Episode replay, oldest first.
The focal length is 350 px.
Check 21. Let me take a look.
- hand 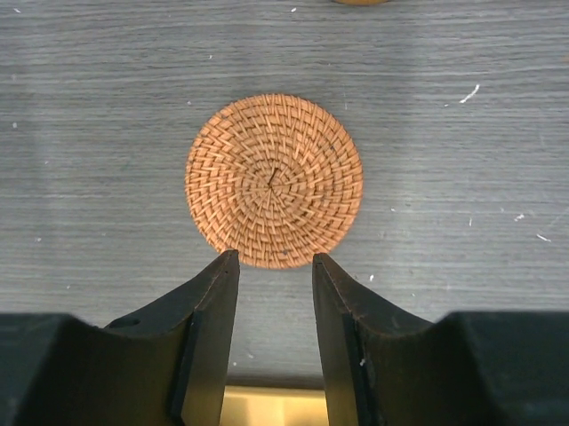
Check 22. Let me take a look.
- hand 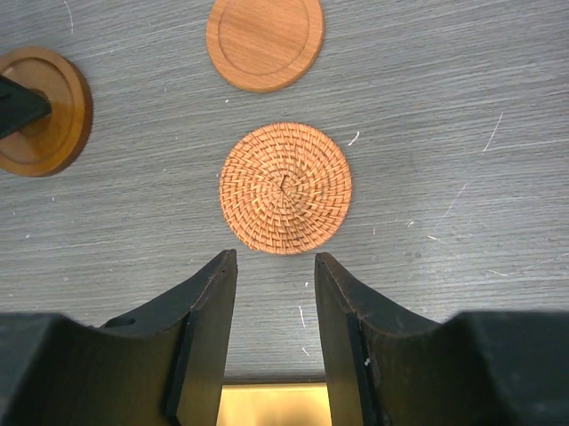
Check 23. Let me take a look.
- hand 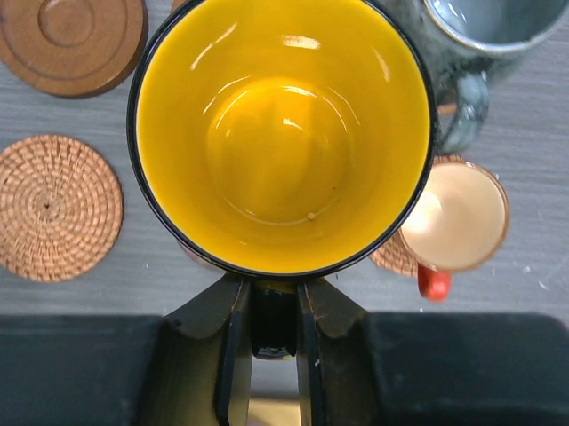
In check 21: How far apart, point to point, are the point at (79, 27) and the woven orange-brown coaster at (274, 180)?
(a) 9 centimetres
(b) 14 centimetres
b
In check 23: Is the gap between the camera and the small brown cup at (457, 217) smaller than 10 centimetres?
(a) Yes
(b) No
b
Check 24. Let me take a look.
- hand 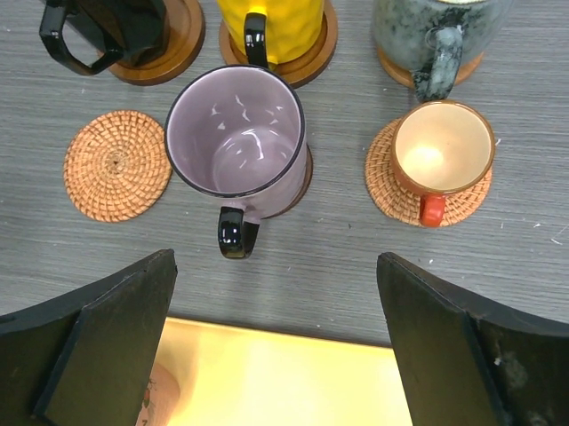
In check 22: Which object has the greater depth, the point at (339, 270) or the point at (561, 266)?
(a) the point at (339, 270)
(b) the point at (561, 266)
b
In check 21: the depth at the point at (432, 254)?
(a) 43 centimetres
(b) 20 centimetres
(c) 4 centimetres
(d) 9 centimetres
b
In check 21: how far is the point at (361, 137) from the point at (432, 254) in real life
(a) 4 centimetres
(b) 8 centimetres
b
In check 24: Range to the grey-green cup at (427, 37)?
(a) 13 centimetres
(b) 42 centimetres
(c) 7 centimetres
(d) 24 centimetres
d
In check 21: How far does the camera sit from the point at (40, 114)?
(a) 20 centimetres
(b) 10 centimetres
a
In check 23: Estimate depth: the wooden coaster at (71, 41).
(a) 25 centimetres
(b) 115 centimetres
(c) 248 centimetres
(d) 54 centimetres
a
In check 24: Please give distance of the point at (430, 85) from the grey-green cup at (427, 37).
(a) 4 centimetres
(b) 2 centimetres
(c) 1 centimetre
a
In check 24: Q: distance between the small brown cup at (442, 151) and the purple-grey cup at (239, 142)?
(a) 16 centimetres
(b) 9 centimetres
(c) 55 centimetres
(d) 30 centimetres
a
